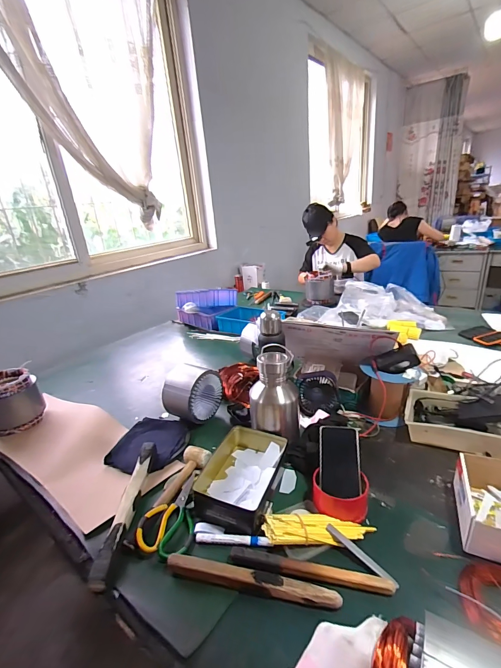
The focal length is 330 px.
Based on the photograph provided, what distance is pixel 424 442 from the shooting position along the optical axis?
31.99 inches

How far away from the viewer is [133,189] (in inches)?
72.64

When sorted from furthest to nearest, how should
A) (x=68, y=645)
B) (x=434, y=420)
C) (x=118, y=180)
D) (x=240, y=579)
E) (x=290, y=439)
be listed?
(x=118, y=180)
(x=68, y=645)
(x=434, y=420)
(x=290, y=439)
(x=240, y=579)

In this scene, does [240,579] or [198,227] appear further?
[198,227]

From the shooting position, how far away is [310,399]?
3.108 ft

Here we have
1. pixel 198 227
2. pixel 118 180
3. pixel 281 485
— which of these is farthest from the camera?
pixel 198 227

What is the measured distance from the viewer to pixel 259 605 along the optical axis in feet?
1.618

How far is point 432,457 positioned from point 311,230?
1.501 m

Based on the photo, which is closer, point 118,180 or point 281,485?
point 281,485

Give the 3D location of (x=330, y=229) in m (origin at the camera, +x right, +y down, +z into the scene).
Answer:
(0.478, -0.631, 2.035)

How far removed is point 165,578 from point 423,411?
0.742 meters

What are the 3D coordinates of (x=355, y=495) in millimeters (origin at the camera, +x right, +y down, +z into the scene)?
(200, 312, 635)

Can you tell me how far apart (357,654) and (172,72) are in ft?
9.722

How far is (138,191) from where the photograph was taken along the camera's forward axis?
74.16 inches

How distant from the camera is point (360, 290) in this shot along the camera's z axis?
1.679 m

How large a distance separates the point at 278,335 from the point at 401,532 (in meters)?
0.518

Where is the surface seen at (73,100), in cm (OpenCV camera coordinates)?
(-86.7, -113.7, 161.3)

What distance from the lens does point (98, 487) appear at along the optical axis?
764 mm

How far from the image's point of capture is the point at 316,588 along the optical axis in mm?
498

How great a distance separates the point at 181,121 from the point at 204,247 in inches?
34.60

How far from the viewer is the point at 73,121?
1612 mm

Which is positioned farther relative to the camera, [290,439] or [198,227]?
[198,227]

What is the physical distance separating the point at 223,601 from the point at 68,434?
0.643 meters
